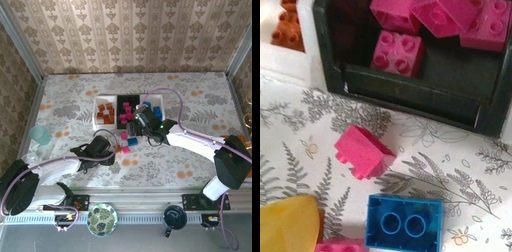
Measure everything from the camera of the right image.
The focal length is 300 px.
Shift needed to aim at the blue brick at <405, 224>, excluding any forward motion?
0.6 cm to the left and 7.8 cm down, roughly.
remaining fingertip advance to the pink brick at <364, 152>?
9.0 cm from the fingertips.
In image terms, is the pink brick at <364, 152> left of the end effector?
Yes.
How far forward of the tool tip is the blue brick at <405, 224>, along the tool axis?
Roughly 6.3 cm.
